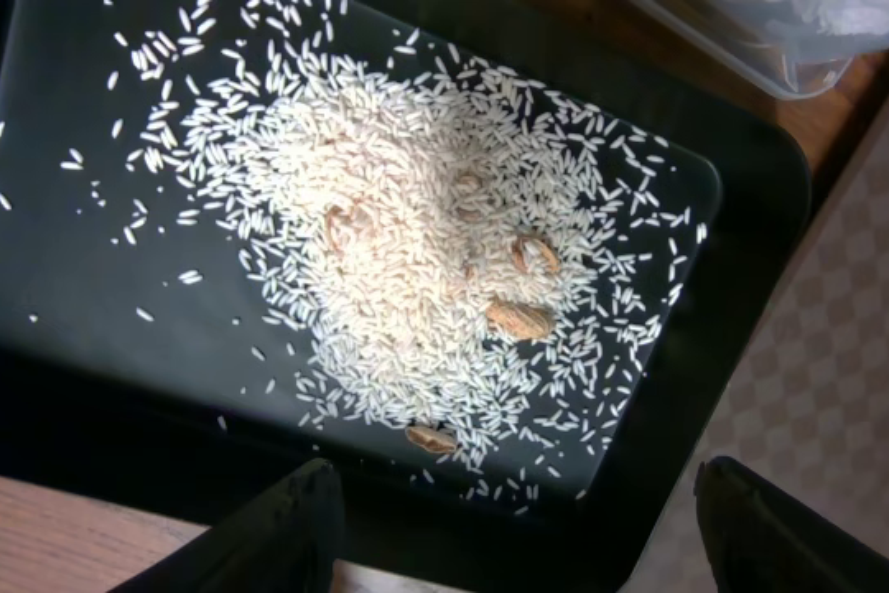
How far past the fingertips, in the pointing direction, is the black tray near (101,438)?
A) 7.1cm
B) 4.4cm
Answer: A
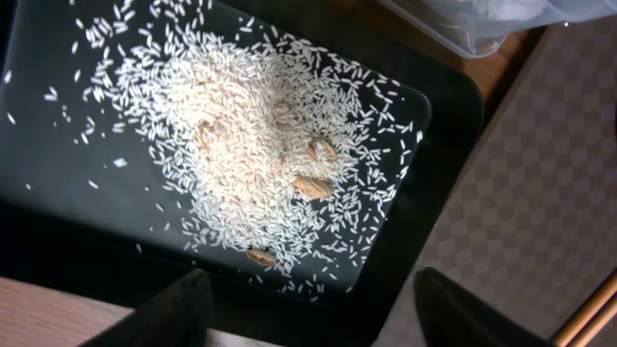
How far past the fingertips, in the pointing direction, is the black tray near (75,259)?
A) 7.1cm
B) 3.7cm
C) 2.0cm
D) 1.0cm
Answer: A
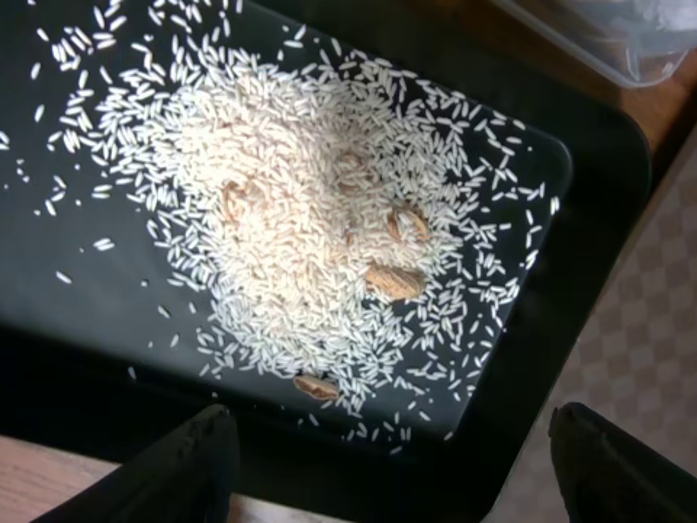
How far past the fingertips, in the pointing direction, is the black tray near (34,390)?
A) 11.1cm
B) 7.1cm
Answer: B
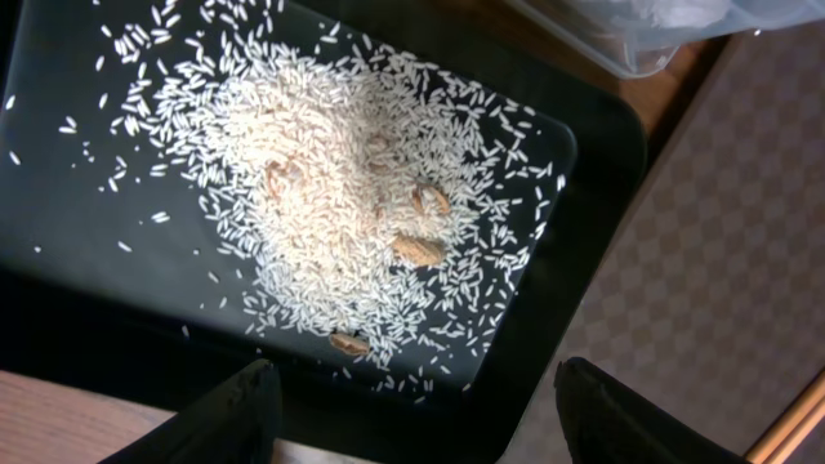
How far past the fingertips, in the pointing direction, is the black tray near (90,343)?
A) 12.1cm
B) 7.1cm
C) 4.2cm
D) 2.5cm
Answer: B
